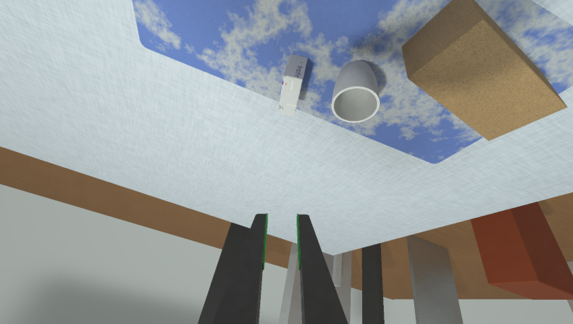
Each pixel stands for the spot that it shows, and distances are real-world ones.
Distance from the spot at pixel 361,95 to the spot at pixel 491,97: 146 millimetres
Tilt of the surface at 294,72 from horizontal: 90°
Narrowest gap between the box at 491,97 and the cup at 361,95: 36 millimetres
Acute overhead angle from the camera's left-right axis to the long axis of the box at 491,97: 30°
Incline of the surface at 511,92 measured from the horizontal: 0°
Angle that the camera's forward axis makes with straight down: 55°
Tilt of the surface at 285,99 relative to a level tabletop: 0°
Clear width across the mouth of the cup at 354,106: 54 millimetres
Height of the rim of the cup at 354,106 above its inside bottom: 63 millimetres
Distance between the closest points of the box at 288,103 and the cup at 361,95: 44 millimetres
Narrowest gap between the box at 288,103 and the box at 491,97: 121 millimetres
